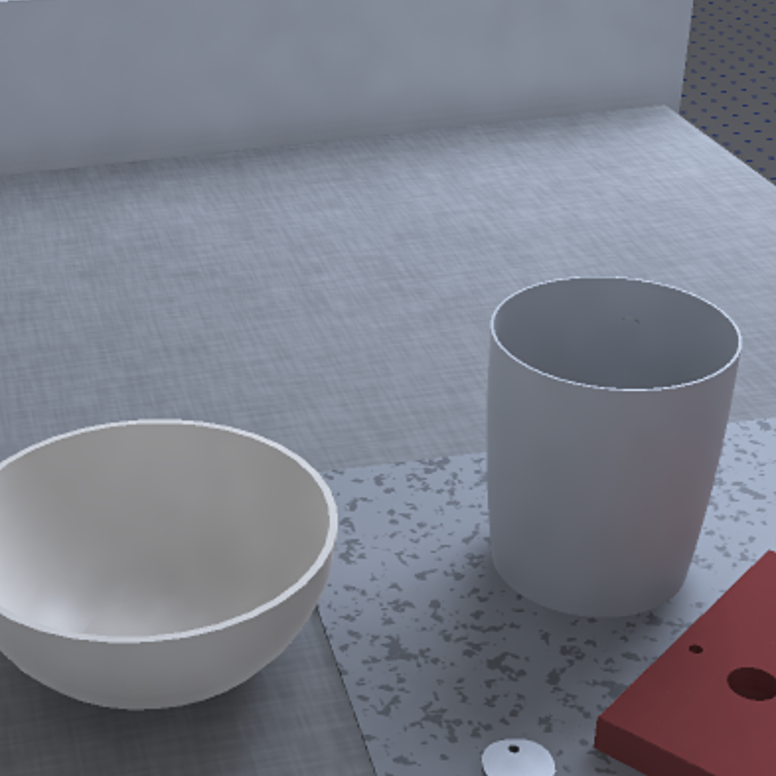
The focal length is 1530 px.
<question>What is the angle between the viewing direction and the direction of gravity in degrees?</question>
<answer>60°</answer>
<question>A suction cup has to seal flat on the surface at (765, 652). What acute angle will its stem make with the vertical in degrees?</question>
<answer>0°</answer>
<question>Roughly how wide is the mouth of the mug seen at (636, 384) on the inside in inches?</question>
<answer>3.6 inches</answer>
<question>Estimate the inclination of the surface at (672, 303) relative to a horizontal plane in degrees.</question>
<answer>90°</answer>
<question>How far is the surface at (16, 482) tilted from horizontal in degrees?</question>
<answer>82°</answer>
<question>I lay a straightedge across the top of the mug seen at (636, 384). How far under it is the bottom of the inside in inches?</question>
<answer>4.0 inches</answer>
